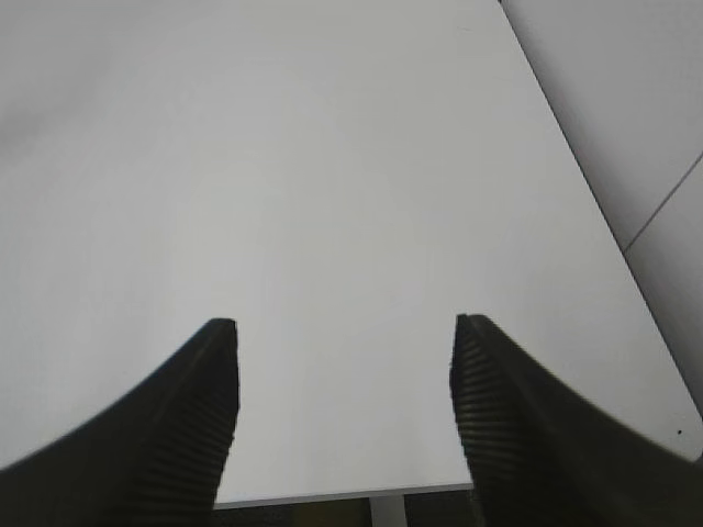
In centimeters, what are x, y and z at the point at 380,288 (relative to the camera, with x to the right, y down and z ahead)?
(2.0, 3.5, 41.3)

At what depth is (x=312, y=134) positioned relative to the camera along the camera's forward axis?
0.508 meters

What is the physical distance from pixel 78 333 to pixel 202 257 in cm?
9.8

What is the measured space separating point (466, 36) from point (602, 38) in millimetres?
211

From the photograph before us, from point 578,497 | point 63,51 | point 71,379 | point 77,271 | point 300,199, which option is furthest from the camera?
point 63,51

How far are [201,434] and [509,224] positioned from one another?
40.3 cm

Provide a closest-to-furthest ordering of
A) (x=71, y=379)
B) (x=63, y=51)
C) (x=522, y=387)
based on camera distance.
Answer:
(x=522, y=387)
(x=71, y=379)
(x=63, y=51)

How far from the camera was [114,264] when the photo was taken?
1.330 feet

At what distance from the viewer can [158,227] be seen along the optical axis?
42.8 centimetres

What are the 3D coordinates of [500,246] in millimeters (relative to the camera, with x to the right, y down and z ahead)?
(121, 3, 446)

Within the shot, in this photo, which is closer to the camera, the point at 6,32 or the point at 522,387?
the point at 522,387

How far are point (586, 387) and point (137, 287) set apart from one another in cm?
32.6

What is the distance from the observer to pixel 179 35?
0.579m

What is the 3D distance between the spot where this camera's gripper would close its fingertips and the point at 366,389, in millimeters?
254

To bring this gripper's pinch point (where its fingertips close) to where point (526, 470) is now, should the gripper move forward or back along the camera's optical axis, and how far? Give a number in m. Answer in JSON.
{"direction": "back", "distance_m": 0.042}

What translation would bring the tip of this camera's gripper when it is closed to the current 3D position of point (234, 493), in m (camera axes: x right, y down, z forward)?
(-0.069, 0.123, 0.199)

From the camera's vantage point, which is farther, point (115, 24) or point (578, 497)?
point (115, 24)

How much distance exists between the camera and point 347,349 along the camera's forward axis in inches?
14.96

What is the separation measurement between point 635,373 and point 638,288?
71 millimetres

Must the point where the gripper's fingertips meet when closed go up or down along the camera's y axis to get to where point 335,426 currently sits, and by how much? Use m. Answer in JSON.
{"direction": "down", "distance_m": 0.093}

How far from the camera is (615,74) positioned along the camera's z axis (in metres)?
0.433

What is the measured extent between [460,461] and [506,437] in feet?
0.909

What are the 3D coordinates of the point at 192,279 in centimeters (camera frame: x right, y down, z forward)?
(-12.1, 2.7, 40.3)

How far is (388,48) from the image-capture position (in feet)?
1.965

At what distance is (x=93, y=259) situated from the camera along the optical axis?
406 millimetres

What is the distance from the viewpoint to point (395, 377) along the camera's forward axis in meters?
0.371

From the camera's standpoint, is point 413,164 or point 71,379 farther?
point 413,164
